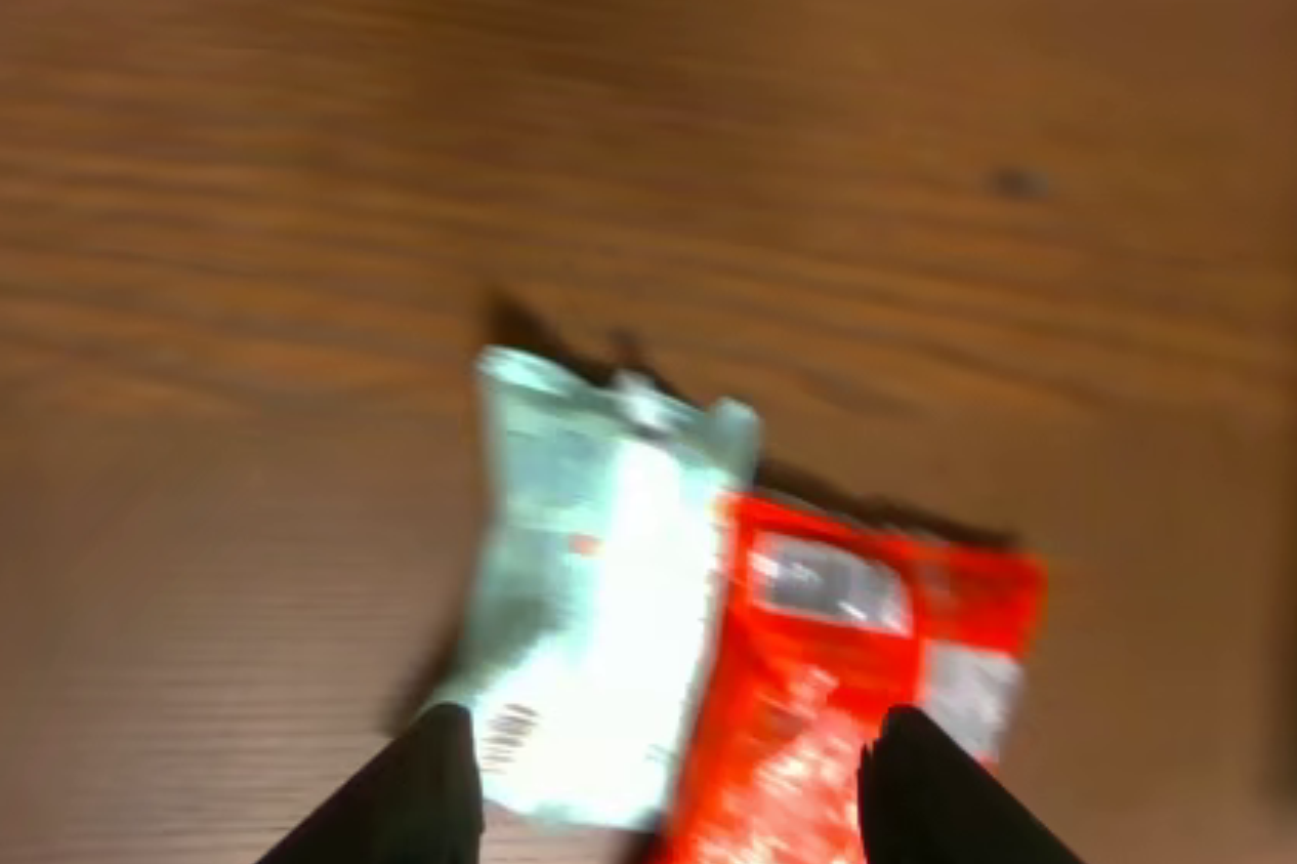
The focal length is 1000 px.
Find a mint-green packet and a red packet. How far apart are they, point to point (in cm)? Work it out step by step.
Mint-green packet: at (616, 462), depth: about 27.3 cm
Red packet: at (877, 619), depth: about 28.9 cm
Gap in the image plane: about 8.8 cm
Depth gap = 28.9 - 27.3 = 1.6 cm
Total distance = sqrt(gap in the image plane^2 + depth gap^2) = sqrt(8.8^2 + 1.6^2) = 8.9 cm
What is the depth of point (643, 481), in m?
0.28
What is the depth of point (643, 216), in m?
0.31
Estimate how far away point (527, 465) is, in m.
0.27
